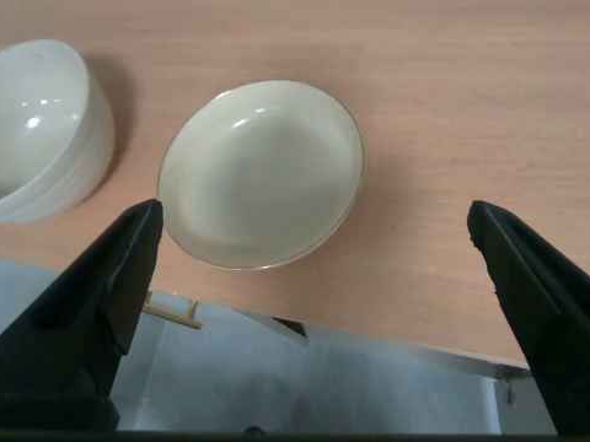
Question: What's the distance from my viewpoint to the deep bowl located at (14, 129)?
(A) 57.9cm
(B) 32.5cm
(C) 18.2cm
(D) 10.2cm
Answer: B

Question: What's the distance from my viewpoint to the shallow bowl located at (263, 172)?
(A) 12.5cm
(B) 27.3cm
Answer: B

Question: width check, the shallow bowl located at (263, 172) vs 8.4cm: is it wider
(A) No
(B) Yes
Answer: B

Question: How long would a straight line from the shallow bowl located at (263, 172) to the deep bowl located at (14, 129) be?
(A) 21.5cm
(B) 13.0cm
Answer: A

